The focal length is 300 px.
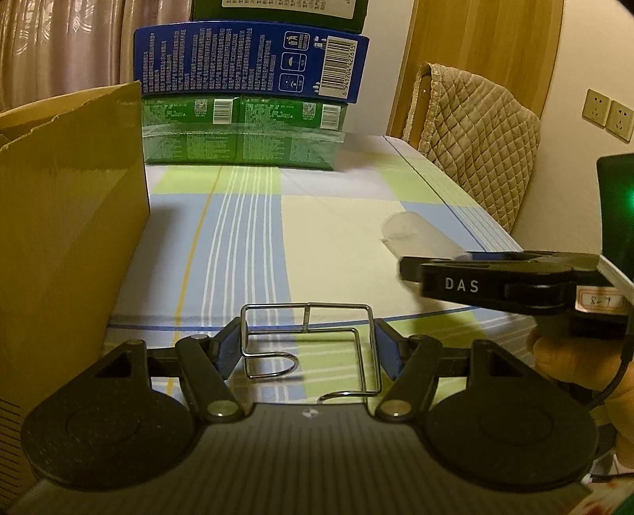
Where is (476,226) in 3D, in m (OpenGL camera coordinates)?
(0.212, 0.032, -0.336)

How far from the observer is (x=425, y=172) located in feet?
1.490

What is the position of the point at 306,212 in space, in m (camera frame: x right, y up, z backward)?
(-0.005, 0.040, -0.299)

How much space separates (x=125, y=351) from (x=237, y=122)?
315 millimetres

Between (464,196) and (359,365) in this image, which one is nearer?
(359,365)

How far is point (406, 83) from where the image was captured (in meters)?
0.518

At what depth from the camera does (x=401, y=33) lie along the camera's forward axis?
0.484 m

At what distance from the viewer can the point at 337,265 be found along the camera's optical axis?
240 millimetres

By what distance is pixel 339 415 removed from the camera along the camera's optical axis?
0.190 feet

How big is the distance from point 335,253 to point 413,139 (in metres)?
0.438

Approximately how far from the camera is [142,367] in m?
0.071

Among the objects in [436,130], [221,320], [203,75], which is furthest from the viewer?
[436,130]

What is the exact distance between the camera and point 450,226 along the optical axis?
323 millimetres

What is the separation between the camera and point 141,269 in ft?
0.665

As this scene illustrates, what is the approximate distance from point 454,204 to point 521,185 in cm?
47.1

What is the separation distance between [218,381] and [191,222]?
21.6 centimetres

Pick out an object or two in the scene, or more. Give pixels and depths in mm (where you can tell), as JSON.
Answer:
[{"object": "cup", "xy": [412, 234]}, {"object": "open cardboard box", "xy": [67, 238], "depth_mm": 110}, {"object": "bent chrome wire rack", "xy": [309, 337]}]
